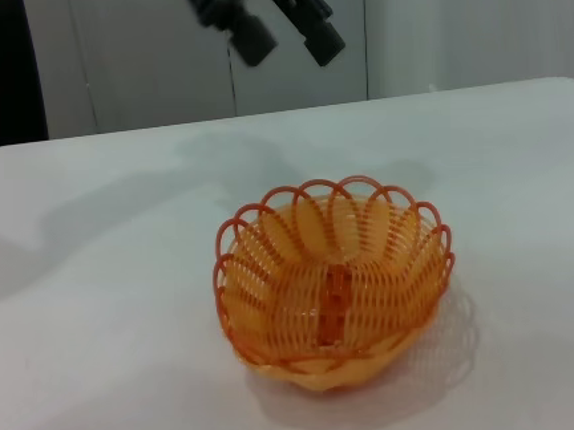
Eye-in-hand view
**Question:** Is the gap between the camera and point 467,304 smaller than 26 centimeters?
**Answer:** No.

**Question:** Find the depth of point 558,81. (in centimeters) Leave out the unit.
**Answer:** 72.5

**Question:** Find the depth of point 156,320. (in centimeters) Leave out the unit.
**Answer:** 44.0

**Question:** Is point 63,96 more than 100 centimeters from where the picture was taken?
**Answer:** Yes.

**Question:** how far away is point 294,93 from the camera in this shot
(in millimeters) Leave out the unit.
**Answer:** 1387

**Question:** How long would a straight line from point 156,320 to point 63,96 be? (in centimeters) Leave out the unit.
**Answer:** 92.5

